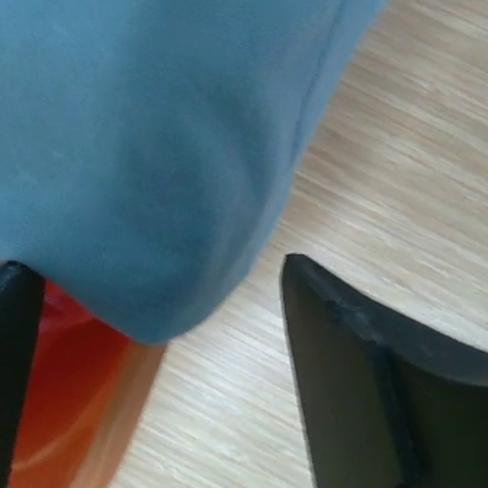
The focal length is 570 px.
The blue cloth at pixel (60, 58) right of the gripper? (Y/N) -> N
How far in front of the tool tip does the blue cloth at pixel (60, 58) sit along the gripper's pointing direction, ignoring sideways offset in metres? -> approximately 0.012m
